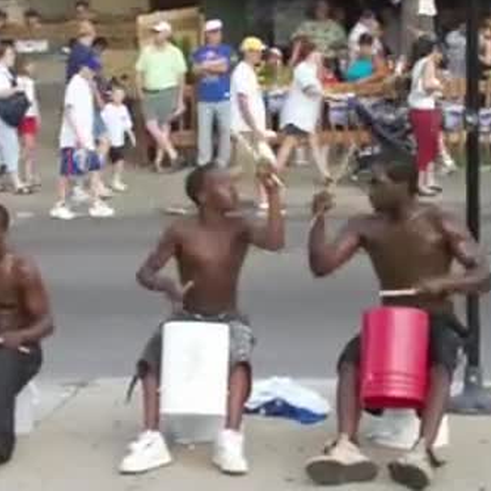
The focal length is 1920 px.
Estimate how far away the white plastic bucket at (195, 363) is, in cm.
810.9
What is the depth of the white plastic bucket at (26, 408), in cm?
885.2
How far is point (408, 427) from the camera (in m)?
8.266
